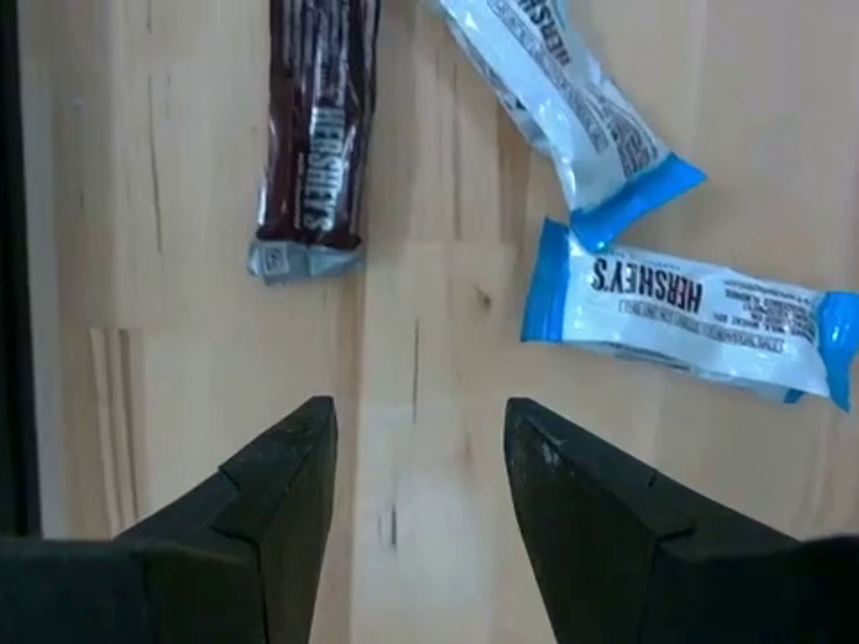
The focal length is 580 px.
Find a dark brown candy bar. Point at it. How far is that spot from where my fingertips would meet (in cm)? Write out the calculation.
Where the fingertips would meet: pixel (428, 428), depth ≈ 11.0 cm
Dark brown candy bar: pixel (324, 29), depth ≈ 14.1 cm
Forward = object depth - fingertip depth = 14.1 - 11.0 = 3.1 cm
Right of the fingertips ≈ -2.2 cm
Down from the fingertips ≈ -9.2 cm
Distance = √(forward² + right² + down²) = √(3.1² + (-2.2)² + (-9.2)²) = 10.0 cm
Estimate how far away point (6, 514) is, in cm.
16.0
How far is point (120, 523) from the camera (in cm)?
17.3
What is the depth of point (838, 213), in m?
0.16
